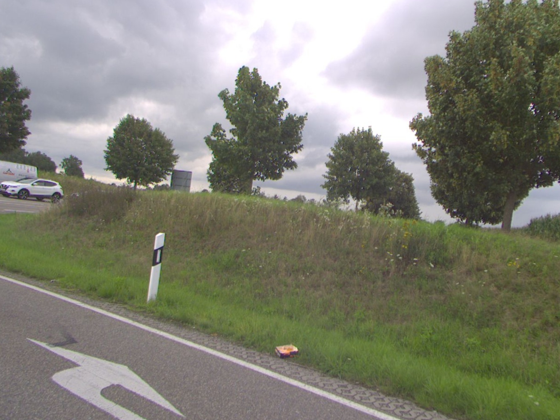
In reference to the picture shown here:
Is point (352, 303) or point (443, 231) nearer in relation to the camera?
point (352, 303)

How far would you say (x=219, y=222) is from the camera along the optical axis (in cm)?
1151

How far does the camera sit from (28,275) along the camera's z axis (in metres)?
8.15

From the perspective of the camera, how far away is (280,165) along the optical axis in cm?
2055

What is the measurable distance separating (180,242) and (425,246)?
19.5ft

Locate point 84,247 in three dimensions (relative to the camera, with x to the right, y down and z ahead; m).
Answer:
(-4.92, 0.93, 12.02)

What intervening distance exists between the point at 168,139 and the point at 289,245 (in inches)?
2220

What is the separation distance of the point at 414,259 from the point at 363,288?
111cm

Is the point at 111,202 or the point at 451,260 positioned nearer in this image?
the point at 451,260

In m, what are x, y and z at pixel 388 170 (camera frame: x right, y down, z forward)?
(10.09, -3.54, 41.83)

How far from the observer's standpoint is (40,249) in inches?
469

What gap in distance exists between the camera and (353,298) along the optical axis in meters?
7.80

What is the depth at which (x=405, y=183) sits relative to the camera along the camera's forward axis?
62.2 meters

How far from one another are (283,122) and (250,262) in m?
12.7

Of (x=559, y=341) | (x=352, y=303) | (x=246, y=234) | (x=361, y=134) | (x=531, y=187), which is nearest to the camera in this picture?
(x=559, y=341)

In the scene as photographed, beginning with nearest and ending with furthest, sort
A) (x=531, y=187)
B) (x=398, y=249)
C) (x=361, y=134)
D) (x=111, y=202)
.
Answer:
(x=398, y=249), (x=111, y=202), (x=531, y=187), (x=361, y=134)

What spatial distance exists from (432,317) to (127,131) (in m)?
60.5

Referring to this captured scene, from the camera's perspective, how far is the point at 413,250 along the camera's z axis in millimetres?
8275

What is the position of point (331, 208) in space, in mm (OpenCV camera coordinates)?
(1261, -44, 10917)

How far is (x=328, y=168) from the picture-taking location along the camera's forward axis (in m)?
41.6

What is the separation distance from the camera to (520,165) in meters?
16.1

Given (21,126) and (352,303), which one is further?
(21,126)

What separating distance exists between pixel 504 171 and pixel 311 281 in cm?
1404
